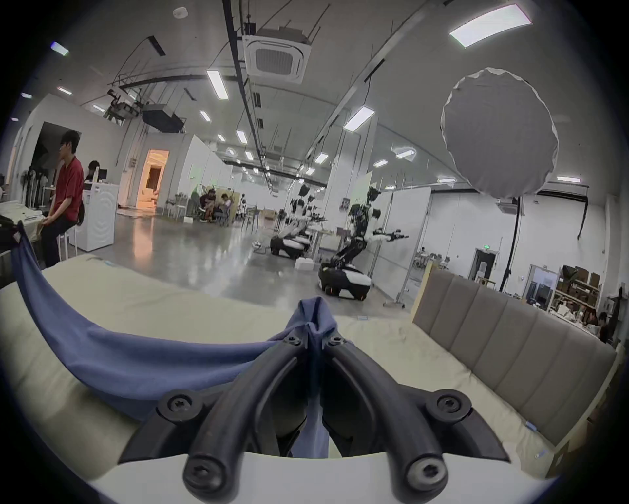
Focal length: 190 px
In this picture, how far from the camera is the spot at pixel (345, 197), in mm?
5919 mm
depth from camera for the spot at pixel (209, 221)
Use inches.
228.9 in
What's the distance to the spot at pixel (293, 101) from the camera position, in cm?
533.8 cm
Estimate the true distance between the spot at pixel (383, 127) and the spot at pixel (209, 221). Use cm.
729.7 cm
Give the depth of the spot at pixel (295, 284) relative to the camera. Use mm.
2559 mm
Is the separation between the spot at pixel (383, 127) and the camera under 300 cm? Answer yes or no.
No
